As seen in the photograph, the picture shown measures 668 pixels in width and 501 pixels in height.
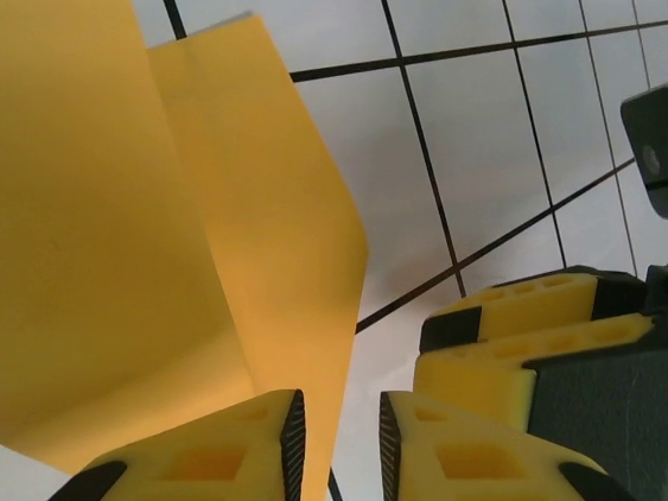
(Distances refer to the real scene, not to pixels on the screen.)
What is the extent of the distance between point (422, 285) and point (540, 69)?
0.170m

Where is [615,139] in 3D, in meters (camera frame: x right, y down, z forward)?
(0.211, -0.083, 0.347)

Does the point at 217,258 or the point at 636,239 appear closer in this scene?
the point at 217,258

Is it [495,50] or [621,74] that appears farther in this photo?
[621,74]

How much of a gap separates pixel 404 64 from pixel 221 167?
106 millimetres

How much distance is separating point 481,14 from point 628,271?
22.5 centimetres

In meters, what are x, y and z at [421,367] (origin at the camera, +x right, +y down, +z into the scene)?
(0.026, 0.034, 0.137)

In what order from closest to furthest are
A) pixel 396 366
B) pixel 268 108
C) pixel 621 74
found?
pixel 268 108, pixel 396 366, pixel 621 74

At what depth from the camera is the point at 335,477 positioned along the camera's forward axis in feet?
0.592

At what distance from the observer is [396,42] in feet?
0.690

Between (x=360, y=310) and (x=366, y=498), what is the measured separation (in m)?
0.075

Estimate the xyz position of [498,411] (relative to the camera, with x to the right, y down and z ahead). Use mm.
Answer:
(40, 39, 115)

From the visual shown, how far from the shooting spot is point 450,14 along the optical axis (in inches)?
9.22

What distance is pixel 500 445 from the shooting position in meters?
0.071

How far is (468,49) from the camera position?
9.53 inches

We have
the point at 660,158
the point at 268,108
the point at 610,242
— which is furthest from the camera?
the point at 610,242

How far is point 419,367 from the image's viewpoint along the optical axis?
138mm

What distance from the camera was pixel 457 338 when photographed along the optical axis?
0.169 metres

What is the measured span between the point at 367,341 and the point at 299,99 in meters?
0.099

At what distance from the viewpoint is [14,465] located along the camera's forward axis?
12.0cm

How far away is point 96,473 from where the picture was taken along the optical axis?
0.207 ft

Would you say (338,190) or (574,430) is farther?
(338,190)

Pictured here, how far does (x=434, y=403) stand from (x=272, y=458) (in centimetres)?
3.1
